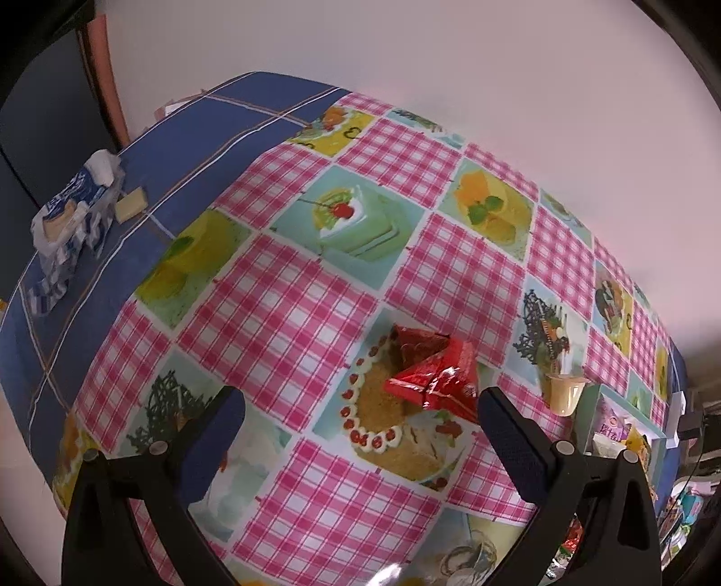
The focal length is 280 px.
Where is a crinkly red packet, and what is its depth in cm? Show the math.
Location: (444, 381)
Edge pixels: (428, 409), (449, 338)
Size in pixels = √((449 − 428)² + (409 − 338)²) = 74 px
Real size ≈ 4.5 cm
Distance = focal length × real size ÷ size in pixels = 280 × 4.5 ÷ 74 = 17.0 cm
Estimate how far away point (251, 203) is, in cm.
23.9
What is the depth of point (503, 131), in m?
0.290
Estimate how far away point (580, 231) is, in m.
0.303
